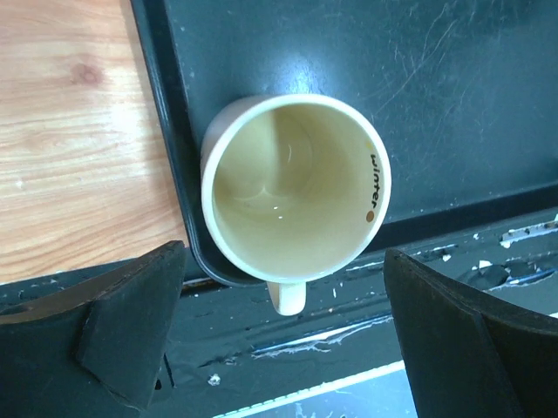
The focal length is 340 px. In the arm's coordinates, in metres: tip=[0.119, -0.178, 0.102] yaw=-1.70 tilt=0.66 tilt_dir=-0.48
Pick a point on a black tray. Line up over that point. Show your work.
Black tray: pixel (454, 80)
Spot straight below the gripper: (263, 224)
Gap right in the image ≈ 0.145 m
Gap up in the image ≈ 0.087 m
Image right, in the arm's axes = (cos(yaw), sin(yaw)) = (cos(-1.70), sin(-1.70)) = (-0.129, -0.992)
Image up, in the arm's axes = (-sin(yaw), cos(yaw)) = (0.992, -0.129)
Move = gap right × image right + gap up × image up = 0.145 × (-0.129, -0.992) + 0.087 × (0.992, -0.129) = (0.068, -0.155) m
New position = tip + move = (0.119, -0.178) + (0.068, -0.155) = (0.187, -0.333) m
Length of the move = √(0.068² + (-0.155)²) = 0.169 m
Lined up before the move (within 0.02 m)? 0.169 ≥ 0.02, so no
